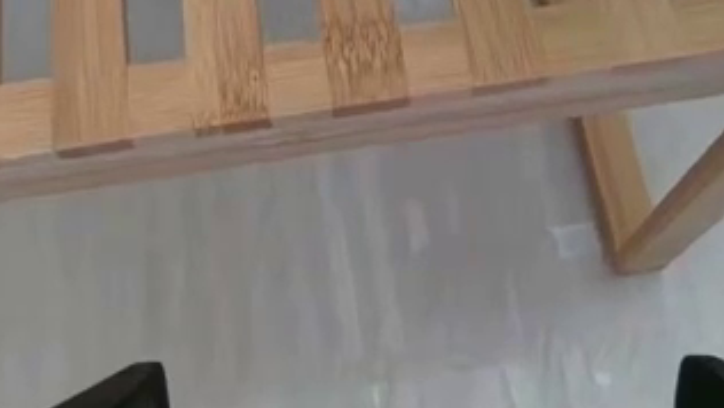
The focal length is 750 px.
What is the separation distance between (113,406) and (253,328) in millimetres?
213

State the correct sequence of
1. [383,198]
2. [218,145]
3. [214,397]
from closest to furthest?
1. [218,145]
2. [214,397]
3. [383,198]

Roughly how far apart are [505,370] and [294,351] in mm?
83

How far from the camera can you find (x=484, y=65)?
0.486 feet

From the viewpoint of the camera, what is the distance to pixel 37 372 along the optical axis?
0.291 meters

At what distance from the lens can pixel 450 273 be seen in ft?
0.995

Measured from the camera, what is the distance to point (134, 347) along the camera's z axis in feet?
0.966

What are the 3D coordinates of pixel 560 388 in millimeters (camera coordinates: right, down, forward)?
(76, 71, 282)

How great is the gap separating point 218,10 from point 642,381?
8.51 inches

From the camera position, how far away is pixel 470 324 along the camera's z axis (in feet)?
0.964

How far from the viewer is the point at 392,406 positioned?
281 mm

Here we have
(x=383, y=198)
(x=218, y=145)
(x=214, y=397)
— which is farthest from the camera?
(x=383, y=198)

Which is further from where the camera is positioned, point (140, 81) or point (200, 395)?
point (200, 395)

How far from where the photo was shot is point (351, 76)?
0.483ft

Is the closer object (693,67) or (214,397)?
(693,67)

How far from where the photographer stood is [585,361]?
0.286m

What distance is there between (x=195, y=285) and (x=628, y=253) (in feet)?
0.569

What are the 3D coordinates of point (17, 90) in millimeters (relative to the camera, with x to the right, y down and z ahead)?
(-68, -22, 147)

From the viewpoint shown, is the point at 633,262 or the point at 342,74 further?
the point at 633,262

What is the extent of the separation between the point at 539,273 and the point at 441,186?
0.182 ft

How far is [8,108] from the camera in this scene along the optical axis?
146 mm

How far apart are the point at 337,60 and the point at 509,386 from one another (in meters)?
0.178

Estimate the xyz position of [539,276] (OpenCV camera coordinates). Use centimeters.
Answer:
(7.2, 3.0, 30.1)
